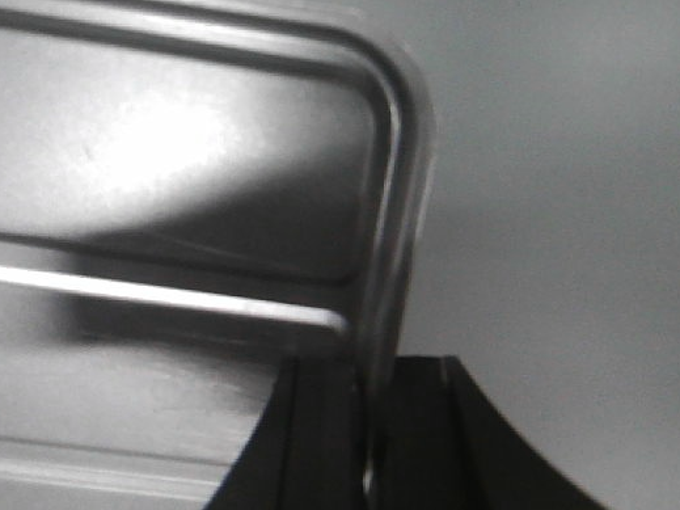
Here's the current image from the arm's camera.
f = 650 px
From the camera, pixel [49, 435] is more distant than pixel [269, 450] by 6 centimetres.
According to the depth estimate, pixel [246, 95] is 12 centimetres from the camera.
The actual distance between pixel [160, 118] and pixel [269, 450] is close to 7 centimetres.
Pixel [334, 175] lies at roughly 12 centimetres from the camera.
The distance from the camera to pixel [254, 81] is 12 centimetres.
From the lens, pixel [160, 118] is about 12 centimetres away.
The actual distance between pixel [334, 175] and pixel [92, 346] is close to 6 centimetres.
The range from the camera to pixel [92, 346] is 14 centimetres.
